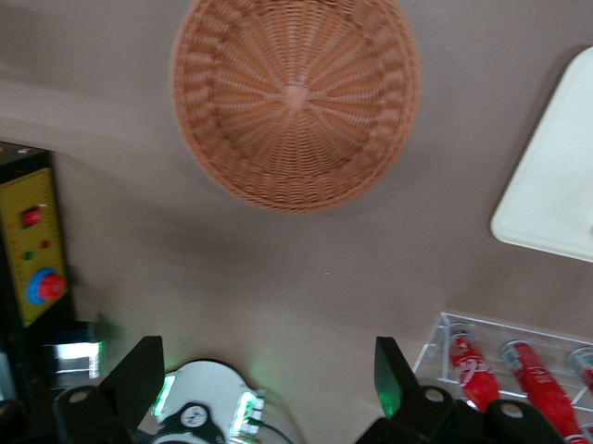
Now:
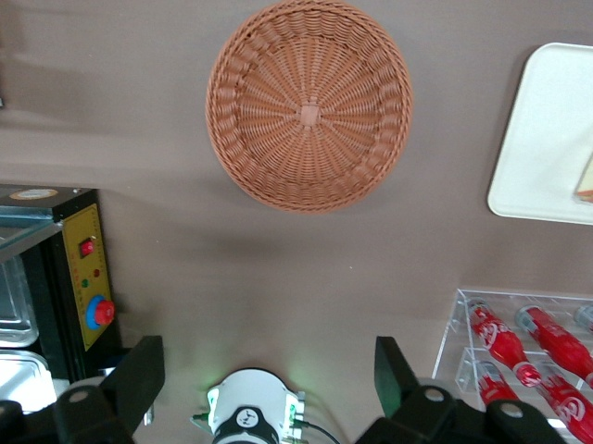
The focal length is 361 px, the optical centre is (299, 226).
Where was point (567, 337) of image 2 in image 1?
[552, 385]
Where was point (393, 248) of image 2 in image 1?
[376, 259]
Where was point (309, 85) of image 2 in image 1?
[298, 61]
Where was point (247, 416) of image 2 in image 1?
[194, 414]
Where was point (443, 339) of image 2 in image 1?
[417, 360]
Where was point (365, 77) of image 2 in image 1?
[368, 59]
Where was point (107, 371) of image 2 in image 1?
[55, 349]
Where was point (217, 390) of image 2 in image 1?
[172, 377]
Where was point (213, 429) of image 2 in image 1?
[159, 420]
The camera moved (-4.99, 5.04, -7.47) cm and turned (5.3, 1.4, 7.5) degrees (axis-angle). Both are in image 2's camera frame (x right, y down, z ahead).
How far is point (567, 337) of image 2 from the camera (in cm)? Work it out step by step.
In image 1: (552, 385)
Lens distortion: small
With the camera's turn undone = (552, 385) rotated by (-5.3, -1.4, -7.5) degrees = (570, 388)
Shift in y = 388 - 337 = 51 px
Pixels from centre = 388 - 226 = 162 px
Depth = (focal length * move down - pixels from centre * move ahead) / shift = (361 * 5.04 - 162 * (-7.47)) / 51 = (1819.44 - (-1210.14)) / 51 = 3029.58 / 51 = 59.4 cm
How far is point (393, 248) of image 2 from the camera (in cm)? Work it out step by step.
In image 1: (376, 259)
Lens distortion: small
With the camera's turn undone = (376, 259) rotated by (-5.3, -1.4, -7.5) degrees = (374, 283)
Shift in y = 283 - 248 = 35 px
Pixels from centre = 283 - 226 = 57 px
Depth = (focal length * move down - pixels from centre * move ahead) / shift = (361 * 5.04 - 57 * (-7.47)) / 35 = (1819.44 - (-425.79)) / 35 = 2245.23 / 35 = 64.1 cm
